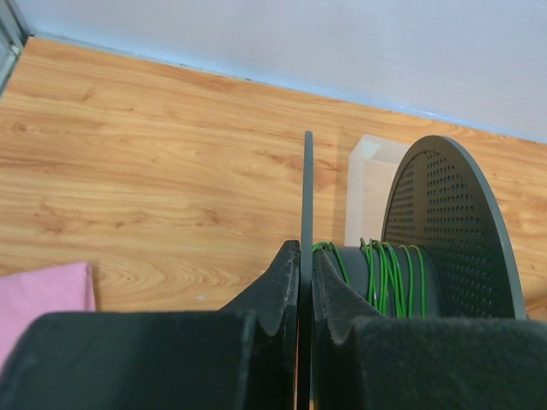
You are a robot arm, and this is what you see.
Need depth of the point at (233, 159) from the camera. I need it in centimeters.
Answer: Maybe 54.2 cm.
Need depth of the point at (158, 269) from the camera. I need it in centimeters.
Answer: Maybe 46.1 cm.
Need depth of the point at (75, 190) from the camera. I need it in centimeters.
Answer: Maybe 48.2 cm.
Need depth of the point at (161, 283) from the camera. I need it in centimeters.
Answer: Maybe 45.5 cm.
